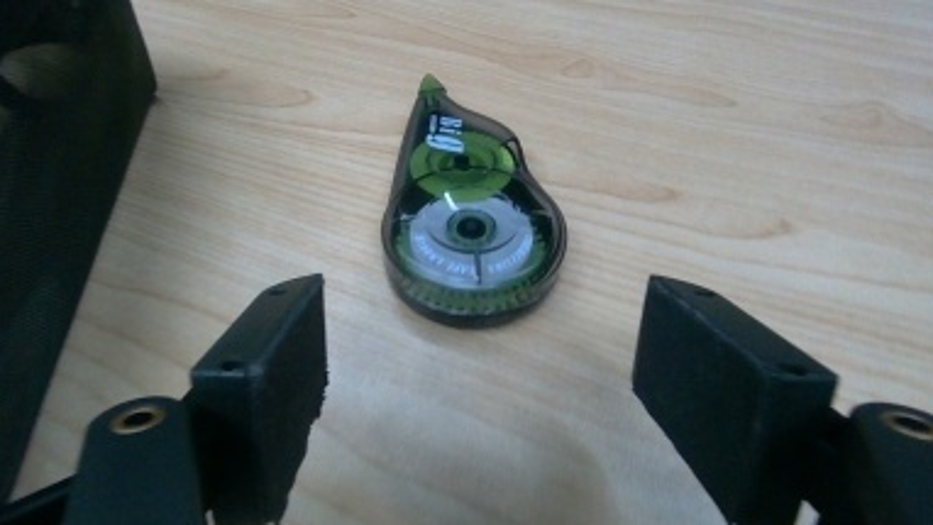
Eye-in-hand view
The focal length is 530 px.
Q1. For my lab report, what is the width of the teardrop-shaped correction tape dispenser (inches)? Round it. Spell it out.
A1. two inches

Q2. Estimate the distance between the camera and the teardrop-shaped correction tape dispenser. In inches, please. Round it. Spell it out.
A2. six inches

